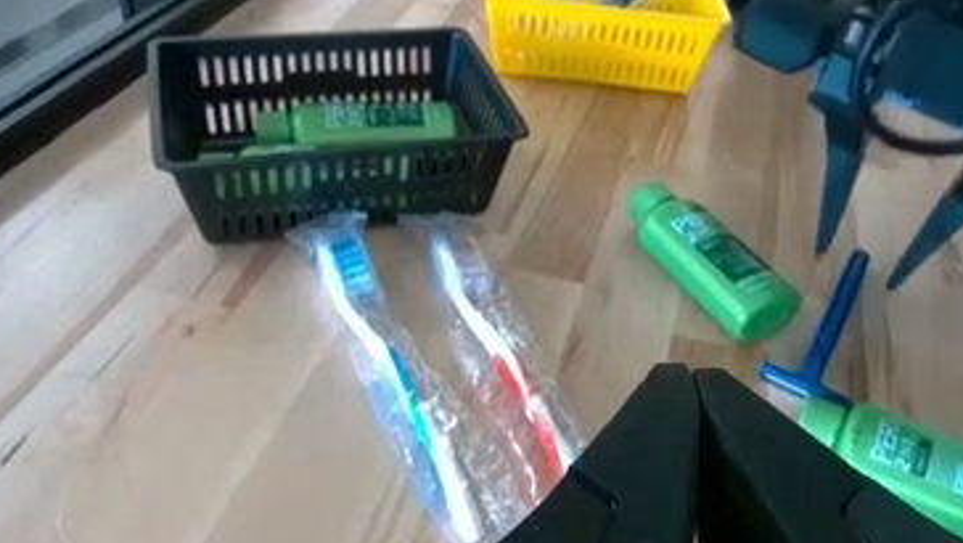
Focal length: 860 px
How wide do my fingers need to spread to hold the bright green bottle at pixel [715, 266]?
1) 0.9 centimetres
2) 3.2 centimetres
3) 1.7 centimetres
2
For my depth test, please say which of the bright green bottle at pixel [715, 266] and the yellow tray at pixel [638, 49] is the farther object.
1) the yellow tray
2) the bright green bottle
1
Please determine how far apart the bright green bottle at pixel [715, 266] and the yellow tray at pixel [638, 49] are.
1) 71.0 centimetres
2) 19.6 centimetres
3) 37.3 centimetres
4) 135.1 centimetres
2
